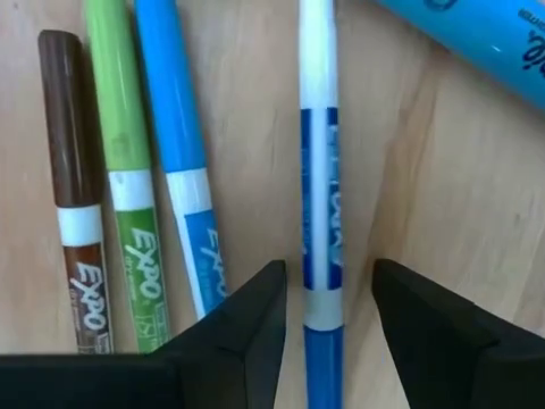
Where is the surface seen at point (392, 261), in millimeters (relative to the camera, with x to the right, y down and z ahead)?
(33, 16, 100)

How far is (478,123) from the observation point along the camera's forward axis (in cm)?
9.5

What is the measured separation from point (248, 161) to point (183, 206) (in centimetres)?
2.2

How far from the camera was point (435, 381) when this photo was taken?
0.225 feet

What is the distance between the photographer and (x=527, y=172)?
95mm

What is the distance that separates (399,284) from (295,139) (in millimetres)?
47

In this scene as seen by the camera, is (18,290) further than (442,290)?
Yes

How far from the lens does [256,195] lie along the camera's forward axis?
106 mm

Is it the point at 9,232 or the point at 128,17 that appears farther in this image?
the point at 9,232

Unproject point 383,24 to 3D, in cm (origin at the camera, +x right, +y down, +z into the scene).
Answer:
(2.9, -4.7, 9.4)

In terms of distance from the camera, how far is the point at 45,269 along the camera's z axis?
4.72 inches

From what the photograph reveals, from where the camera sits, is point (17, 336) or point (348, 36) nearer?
point (348, 36)

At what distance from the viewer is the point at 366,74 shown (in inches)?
3.80

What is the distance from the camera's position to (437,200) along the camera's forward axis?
9.9 centimetres

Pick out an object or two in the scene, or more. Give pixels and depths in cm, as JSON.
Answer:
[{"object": "blue Expo marker", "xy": [183, 170], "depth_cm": 9.8}, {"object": "fat blue Sharpie", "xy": [528, 68], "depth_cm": 7.9}, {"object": "blue-and-white marker", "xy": [317, 205], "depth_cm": 9.3}]

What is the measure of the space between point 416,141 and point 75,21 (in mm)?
100

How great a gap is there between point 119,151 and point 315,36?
0.058m

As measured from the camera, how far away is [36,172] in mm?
114
